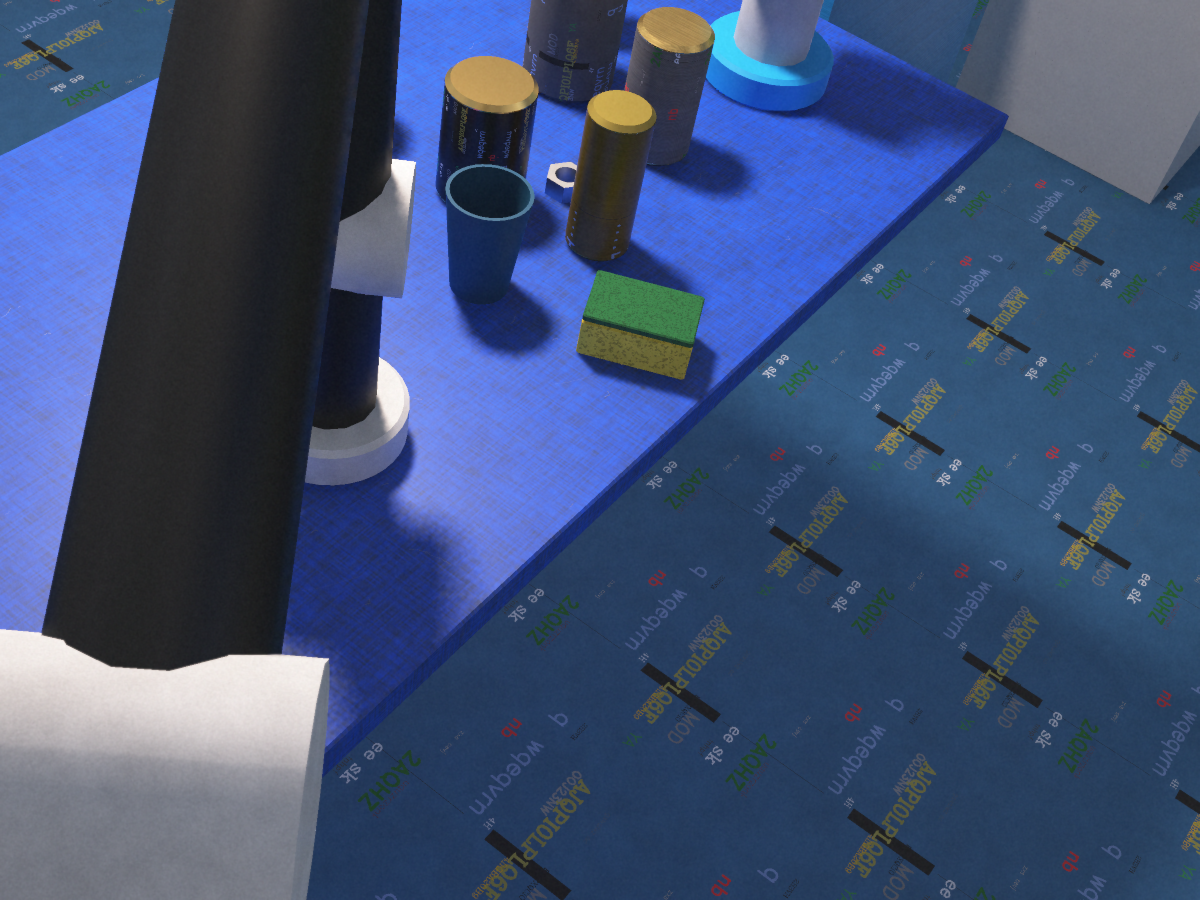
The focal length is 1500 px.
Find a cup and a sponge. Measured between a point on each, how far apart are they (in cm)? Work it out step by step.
Cup: at (483, 238), depth ≈ 110.2 cm
Sponge: at (640, 324), depth ≈ 111.3 cm
Offset across the image ≈ 13.2 cm
Depth offset = 111.3 - 110.2 = 1.1 cm
Distance = √(offset across the image² + depth offset²) = √(13.2² + 1.1²) = 13.2 cm
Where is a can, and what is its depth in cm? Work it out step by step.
Position in the image: (670, 76)
Edge pixels: (627, 78), (701, 94)
Apparent size = √((701 - 627)² + (94 - 78)²) = 76 px
True size ≈ 6.4 cm
Depth = focal length · true size / apparent size = 1500 · 6.4 / 76 = 126.3 cm
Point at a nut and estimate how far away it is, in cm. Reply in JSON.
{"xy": [561, 181], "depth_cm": 125.2}
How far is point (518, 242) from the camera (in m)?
1.12
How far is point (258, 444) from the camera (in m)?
0.41
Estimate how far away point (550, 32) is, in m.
1.31
